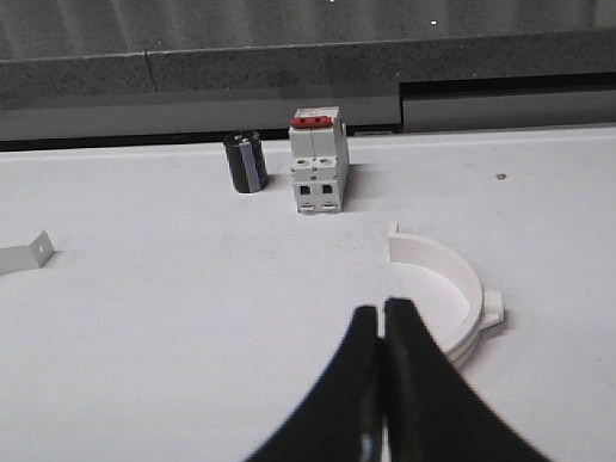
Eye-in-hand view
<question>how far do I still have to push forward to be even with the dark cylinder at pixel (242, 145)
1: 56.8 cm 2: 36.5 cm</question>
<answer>2</answer>
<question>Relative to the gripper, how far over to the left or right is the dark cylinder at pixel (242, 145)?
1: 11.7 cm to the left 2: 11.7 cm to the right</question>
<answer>1</answer>
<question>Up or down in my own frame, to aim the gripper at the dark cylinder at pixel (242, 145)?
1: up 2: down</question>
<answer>2</answer>
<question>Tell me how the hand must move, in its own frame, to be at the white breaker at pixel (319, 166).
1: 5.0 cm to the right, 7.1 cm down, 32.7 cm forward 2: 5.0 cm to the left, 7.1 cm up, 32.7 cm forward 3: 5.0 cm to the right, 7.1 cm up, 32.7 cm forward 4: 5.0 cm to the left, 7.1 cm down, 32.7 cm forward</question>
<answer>4</answer>
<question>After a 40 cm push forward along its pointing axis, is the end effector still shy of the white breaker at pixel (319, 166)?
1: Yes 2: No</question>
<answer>2</answer>
